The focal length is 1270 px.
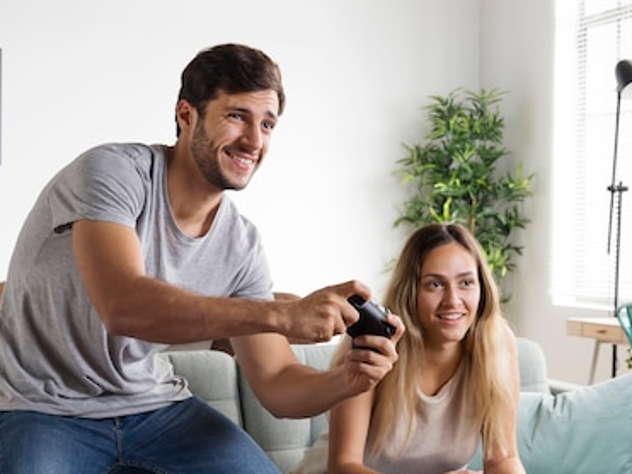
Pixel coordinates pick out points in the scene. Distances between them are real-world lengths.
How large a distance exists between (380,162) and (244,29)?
39.2 inches

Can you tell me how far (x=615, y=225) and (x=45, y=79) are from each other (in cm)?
277

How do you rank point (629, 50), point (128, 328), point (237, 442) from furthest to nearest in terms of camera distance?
point (629, 50), point (237, 442), point (128, 328)

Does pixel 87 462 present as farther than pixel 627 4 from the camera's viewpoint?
No

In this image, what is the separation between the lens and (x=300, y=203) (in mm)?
6488

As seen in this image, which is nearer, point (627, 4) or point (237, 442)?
point (237, 442)

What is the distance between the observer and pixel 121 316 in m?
2.07

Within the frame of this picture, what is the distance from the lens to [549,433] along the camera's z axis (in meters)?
3.22

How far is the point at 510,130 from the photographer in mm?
6565

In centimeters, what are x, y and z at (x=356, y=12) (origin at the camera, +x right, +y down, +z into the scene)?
(21, -116, 662)

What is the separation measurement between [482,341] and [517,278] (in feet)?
12.5

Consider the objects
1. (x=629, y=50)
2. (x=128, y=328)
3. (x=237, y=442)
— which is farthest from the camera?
(x=629, y=50)

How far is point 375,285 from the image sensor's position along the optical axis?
6697mm

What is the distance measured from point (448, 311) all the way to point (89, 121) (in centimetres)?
366

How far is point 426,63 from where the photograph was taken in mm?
6753

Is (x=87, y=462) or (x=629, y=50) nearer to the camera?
(x=87, y=462)

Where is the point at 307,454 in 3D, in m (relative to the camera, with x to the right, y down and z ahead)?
(-0.02, 0.50, 2.90)

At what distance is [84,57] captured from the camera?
20.0 feet

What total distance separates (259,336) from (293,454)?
2.46ft

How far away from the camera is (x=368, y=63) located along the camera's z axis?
664 centimetres

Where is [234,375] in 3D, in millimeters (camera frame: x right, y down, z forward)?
(-207, 352, 3194)

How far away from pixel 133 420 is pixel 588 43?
4283 millimetres

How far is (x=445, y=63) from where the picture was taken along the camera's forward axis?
6790mm
